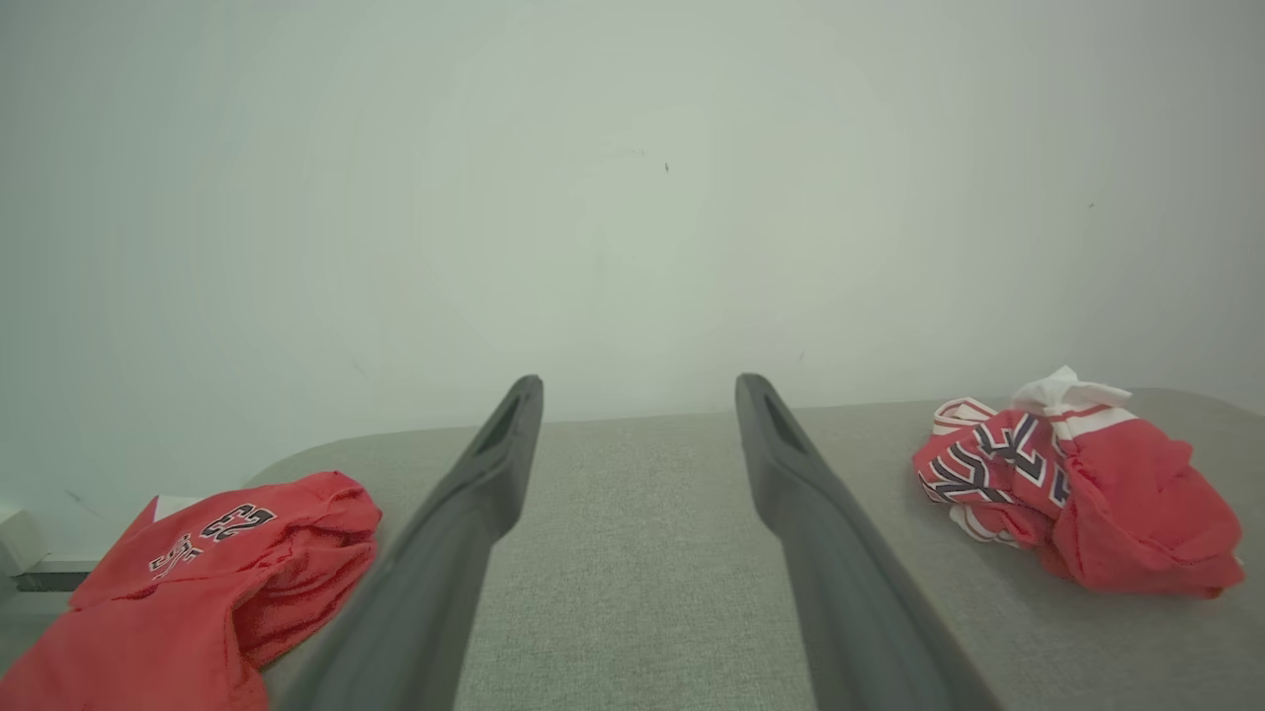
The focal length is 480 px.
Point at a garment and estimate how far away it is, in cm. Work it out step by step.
Pixel: (1064, 480)
Edges: (1054, 573), (1125, 410)
Span in pixels = √((1125 - 1054)² + (573 - 410)²) = 178 px
Physical span ≈ 10.2 cm
Depth = focal length × physical span / span in pixels = 480 × 10.2 / 178 = 27.5 cm
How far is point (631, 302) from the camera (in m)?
0.619
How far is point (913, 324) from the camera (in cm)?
65.5
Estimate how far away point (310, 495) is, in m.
0.314
